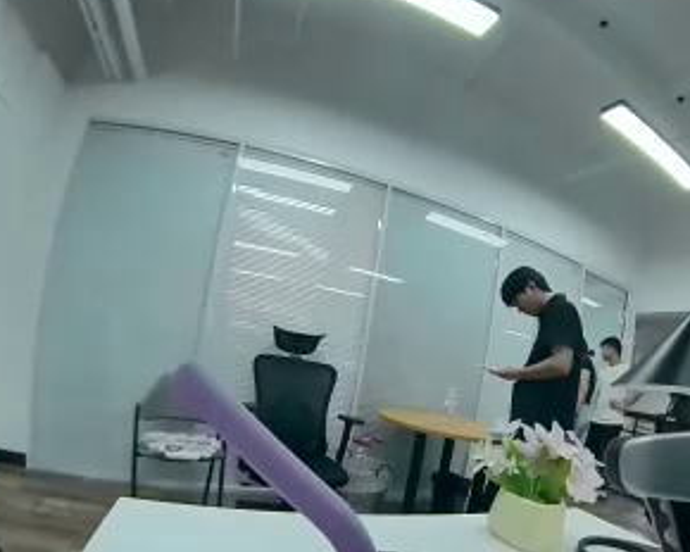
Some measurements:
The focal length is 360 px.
The range from the camera to point (369, 65) is 9.6ft.
The camera's distance to point (491, 322) comes out to 9.3ft.
A string stretched from point (491, 322) to point (248, 424) would measure 10.0ft.
Point (196, 443) is at a depth of 5.3ft.
Point (41, 320) and the purple straw @ (281, 462) sit about 8.8ft from each other.
Of point (41, 320) and the purple straw @ (281, 462), the more remote from the camera is point (41, 320).
In terms of distance to the camera, between point (258, 113) and point (117, 410) the larger belongs to point (258, 113).
